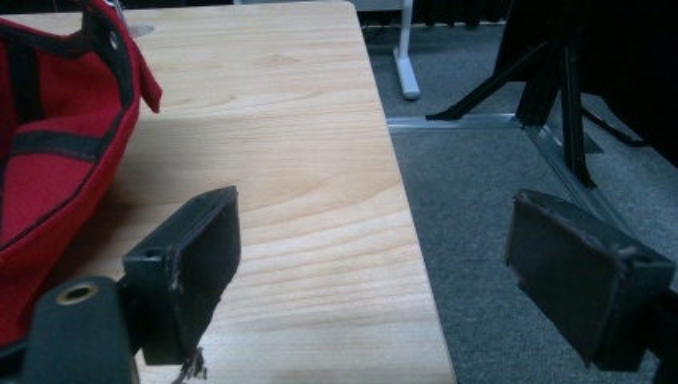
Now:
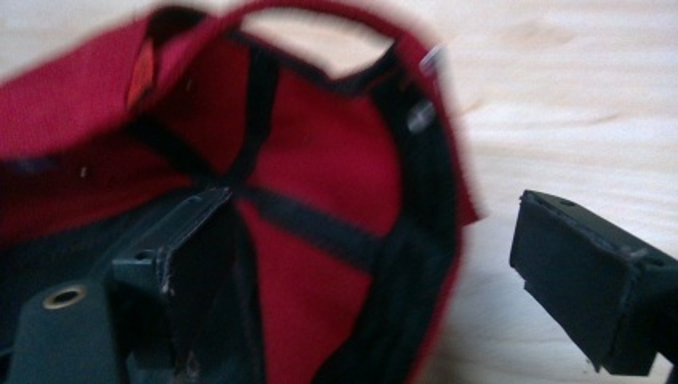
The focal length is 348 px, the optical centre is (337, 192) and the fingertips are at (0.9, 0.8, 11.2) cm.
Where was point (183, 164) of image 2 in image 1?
out of view
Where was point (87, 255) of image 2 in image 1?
out of view
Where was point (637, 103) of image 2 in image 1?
[334, 85]
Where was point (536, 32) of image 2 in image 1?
[277, 59]
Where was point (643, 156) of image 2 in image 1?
[334, 108]
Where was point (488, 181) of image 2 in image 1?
[231, 134]
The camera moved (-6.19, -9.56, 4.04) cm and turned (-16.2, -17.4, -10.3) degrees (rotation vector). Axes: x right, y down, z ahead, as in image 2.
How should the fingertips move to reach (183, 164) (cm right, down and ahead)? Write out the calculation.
Match in image 1: out of view, so can't triangulate
Estimated depth ≈ 18.7 cm
Right of the camera ≈ -8.4 cm
Down from the camera ≈ -1.6 cm
Offset = (right, down, depth) − fingertips = (-8.4, -1.6, 18.7) − (0.9, 0.8, 11.2) = (-9.3, -2.4, 7.5) cm
Is that point where the fingertips would close? no
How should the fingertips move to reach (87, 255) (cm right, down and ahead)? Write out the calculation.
Match in image 1: out of view, so can't triangulate
Estimated depth ≈ 17.8 cm
Right of the camera ≈ -13.0 cm
Down from the camera ≈ 3.2 cm
Offset = (right, down, depth) − fingertips = (-13.0, 3.2, 17.8) − (0.9, 0.8, 11.2) = (-13.9, 2.4, 6.6) cm
Is that point where the fingertips would close? no
